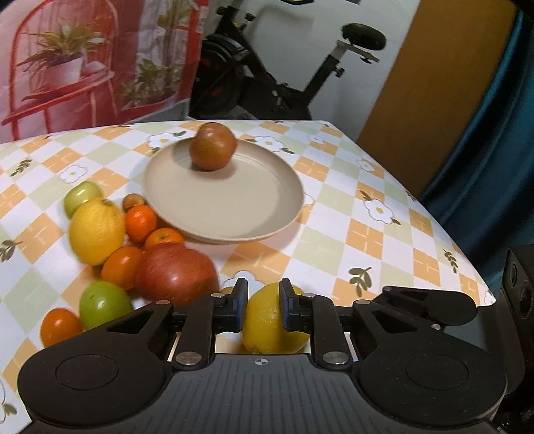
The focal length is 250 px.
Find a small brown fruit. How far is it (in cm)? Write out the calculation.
Position in the image: (212, 148)
Opposite edges: (201, 168), (224, 125)
Span in pixels = sqrt((224 - 201)^2 + (168 - 125)^2) = 49 px
True span ≈ 5.9 cm
Depth = focal length * true span / span in pixels = 250 * 5.9 / 49 = 30.1 cm
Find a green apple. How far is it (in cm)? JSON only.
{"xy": [86, 190], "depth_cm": 18.9}
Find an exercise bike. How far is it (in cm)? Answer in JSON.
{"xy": [223, 86], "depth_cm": 111.9}
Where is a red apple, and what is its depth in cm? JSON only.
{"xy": [177, 273], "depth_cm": 15.0}
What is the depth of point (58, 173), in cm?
24.3
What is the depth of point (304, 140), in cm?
44.7
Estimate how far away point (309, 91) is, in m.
0.98
